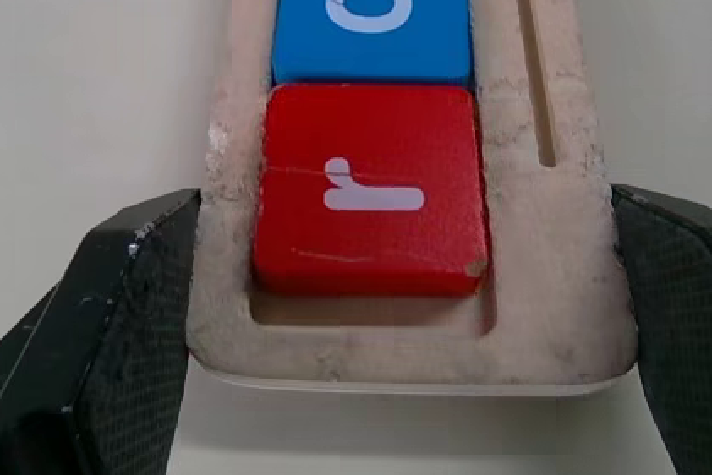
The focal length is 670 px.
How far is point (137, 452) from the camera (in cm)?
7.0
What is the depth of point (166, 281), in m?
0.08
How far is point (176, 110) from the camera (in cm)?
11.7
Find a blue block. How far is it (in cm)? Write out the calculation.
Location: (371, 5)
Edge pixels: (280, 9), (468, 11)
Size in pixels = √((468 − 280)² + (11 − 9)²) = 188 px
Real size ≈ 3.2 cm
Depth = focal length × real size ÷ size in pixels = 670 × 3.2 ÷ 188 = 11.4 cm
